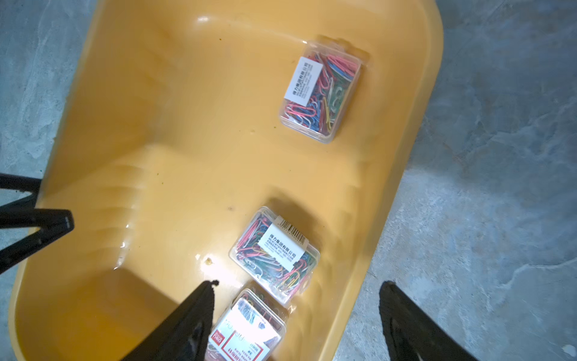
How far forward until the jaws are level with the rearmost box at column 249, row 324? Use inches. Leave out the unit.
1.9
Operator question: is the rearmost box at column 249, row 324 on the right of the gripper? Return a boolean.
false
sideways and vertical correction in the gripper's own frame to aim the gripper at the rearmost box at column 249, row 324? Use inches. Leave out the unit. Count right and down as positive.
(-1.6, 4.2)
